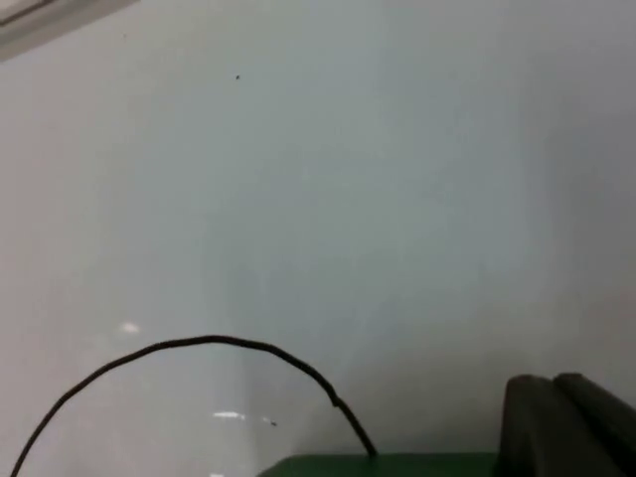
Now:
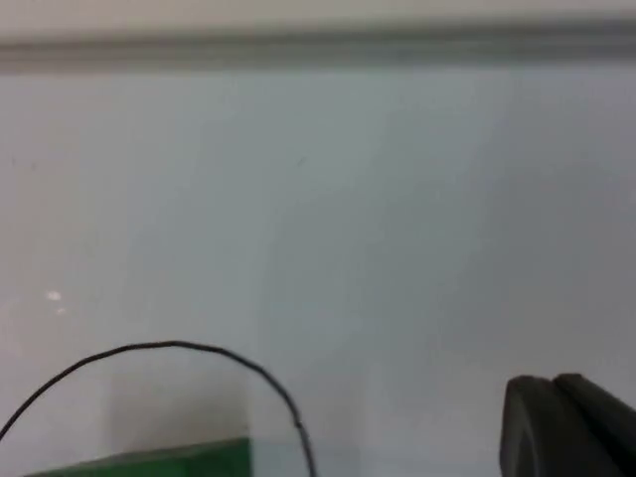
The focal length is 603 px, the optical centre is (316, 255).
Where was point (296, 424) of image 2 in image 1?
[336, 403]
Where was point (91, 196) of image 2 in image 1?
[27, 204]
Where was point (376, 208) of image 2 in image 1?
[352, 99]
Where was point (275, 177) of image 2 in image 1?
[220, 106]
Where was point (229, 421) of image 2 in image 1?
[254, 422]
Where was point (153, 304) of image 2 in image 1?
[129, 308]
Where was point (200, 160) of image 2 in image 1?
[129, 119]
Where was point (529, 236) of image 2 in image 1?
[566, 61]
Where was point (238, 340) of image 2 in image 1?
[237, 320]
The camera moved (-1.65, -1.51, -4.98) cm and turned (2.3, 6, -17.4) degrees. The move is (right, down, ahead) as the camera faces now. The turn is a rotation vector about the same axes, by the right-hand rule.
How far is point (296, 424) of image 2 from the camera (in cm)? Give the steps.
Same point in image 1: (336, 403)
Lens distortion: small
Corrected for the turn = (336, 403) rotated by (-2.3, -6, 17.4) degrees = (224, 419)
Disparity in x = 224 - 296 = -72 px
Pixels from centre = 224 - 316 = -92 px
Depth = (focal length × move right - pixels from centre × move ahead) / disparity = (603 × (-1.65) - (-92) × (-4.98)) / (-72) = (-994.95 - 458.16) / (-72) = -1453.11 / (-72) = 20.2 cm
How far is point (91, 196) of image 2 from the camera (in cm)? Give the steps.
Same point in image 1: (27, 204)
Lens distortion: small
Corrected for the turn = (27, 204) rotated by (-2.3, -6, 17.4) degrees = (-25, 128)
Disparity in x = -25 - 91 = -116 px
Pixels from centre = -25 - 316 = -341 px
Depth = (focal length × move right - pixels from centre × move ahead) / disparity = (603 × (-1.65) - (-341) × (-4.98)) / (-116) = (-994.95 - 1698.18) / (-116) = -2693.13 / (-116) = 23.2 cm
